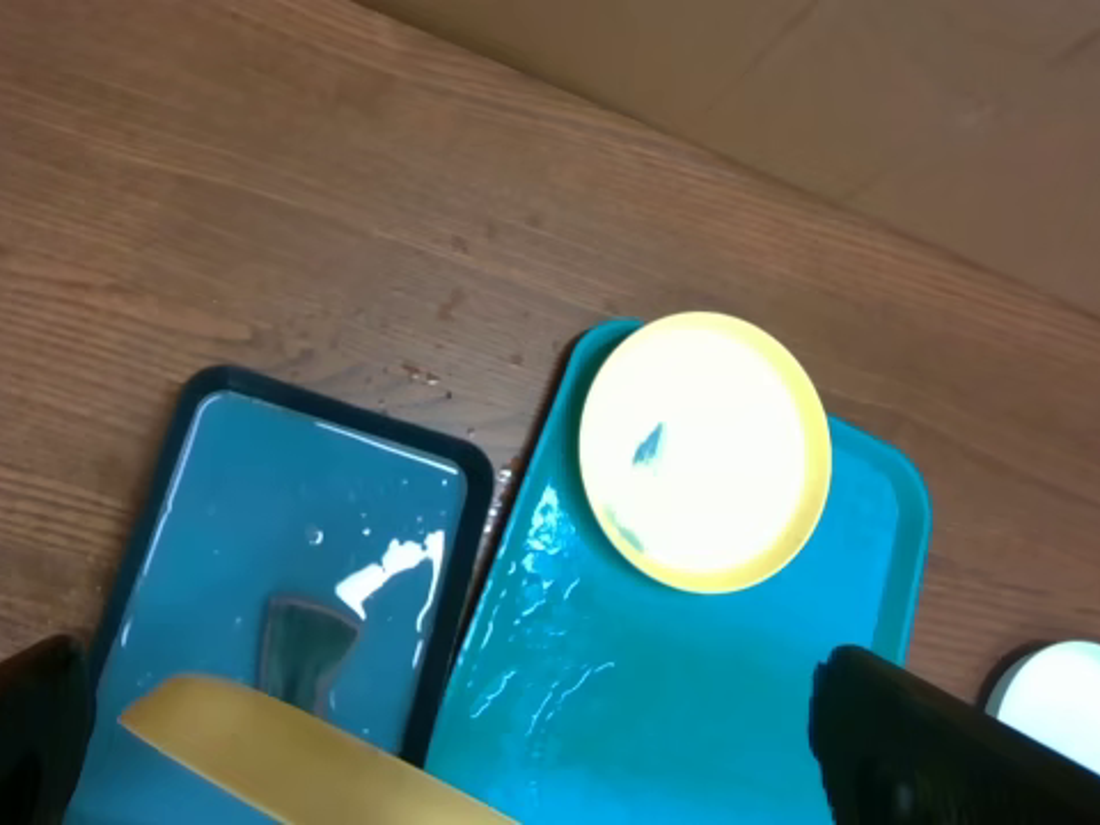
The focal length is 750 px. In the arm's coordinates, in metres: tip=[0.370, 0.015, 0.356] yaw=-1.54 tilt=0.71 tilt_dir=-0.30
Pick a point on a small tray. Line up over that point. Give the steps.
Small tray: at (294, 551)
Where the gripper would land: (282, 595)
Error right in the picture ≈ 0.006 m
Error up in the picture ≈ 0.026 m
Picture right, in the arm's axes = (cos(yaw), sin(yaw)) = (cos(-1.54), sin(-1.54)) = (0.031, -1.000)
Picture up, in the arm's axes = (-sin(yaw), cos(yaw)) = (1.000, 0.031)
Move = error right × picture right + error up × picture up = 0.006 × (0.031, -1.000) + 0.026 × (1.000, 0.031) = (0.026, -0.005) m
New position = tip + move = (0.370, 0.015) + (0.026, -0.005) = (0.396, 0.010) m
Length of the move = √(0.026² + (-0.005)²) = 0.026 m
Lined up before the move (within 0.02 m)? 0.026 ≥ 0.02, so no
